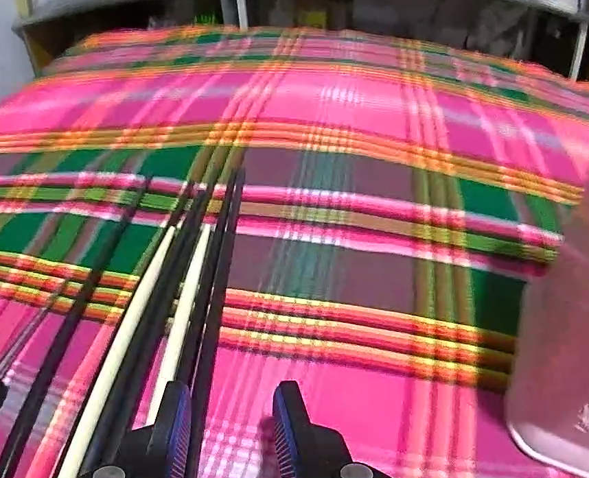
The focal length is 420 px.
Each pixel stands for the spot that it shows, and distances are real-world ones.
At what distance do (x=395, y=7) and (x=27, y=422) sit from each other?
150.8 centimetres

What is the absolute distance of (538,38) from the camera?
1.260 m

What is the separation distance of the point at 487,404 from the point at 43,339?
0.198 meters

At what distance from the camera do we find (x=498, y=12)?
1.182 m

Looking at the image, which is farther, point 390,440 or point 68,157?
point 68,157

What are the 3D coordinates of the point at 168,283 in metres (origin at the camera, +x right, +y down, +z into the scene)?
(-0.058, 0.020, 0.190)

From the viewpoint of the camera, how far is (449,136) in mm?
288

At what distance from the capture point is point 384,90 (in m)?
0.341

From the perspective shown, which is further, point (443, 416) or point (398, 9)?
point (398, 9)

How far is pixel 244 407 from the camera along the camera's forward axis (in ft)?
0.483

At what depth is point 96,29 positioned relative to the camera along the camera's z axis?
47.18 inches

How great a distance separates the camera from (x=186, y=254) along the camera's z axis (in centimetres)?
20.4

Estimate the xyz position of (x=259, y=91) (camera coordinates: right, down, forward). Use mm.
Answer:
(-26, -121, 331)

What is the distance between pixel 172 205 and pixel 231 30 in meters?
0.367

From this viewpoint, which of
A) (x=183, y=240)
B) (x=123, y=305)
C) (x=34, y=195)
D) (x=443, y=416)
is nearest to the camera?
(x=443, y=416)

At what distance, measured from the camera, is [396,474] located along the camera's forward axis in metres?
0.129

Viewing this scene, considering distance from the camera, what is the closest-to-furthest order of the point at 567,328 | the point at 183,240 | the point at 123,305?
1. the point at 567,328
2. the point at 123,305
3. the point at 183,240

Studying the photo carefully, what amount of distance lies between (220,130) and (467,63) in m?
0.316

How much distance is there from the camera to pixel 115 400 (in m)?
0.144

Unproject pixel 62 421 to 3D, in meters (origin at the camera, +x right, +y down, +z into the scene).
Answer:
(-0.091, 0.072, 0.139)

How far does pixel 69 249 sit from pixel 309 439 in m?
0.181

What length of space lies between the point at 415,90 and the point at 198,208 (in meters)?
0.231

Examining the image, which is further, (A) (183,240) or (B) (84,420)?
(A) (183,240)
